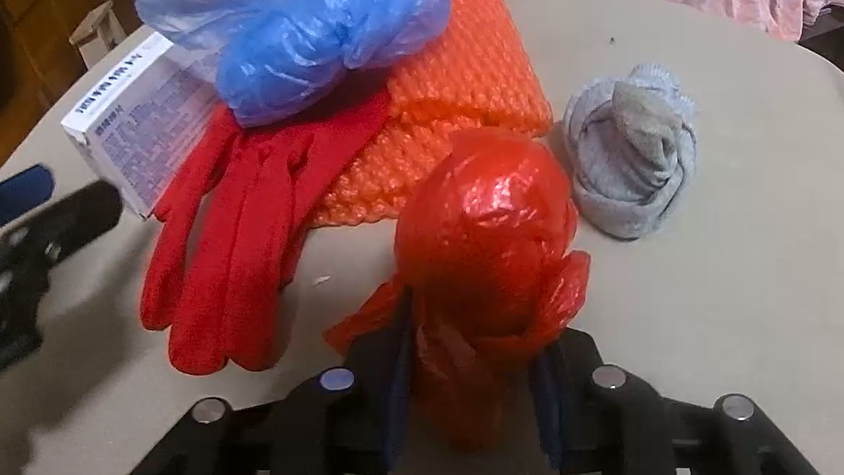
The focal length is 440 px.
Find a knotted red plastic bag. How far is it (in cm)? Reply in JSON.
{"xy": [488, 266], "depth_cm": 8.5}
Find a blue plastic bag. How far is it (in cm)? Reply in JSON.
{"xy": [288, 47], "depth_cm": 12.4}
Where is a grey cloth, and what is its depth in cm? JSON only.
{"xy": [630, 129], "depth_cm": 11.5}
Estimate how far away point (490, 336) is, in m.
0.09
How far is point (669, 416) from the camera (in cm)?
6.8
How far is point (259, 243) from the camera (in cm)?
12.0
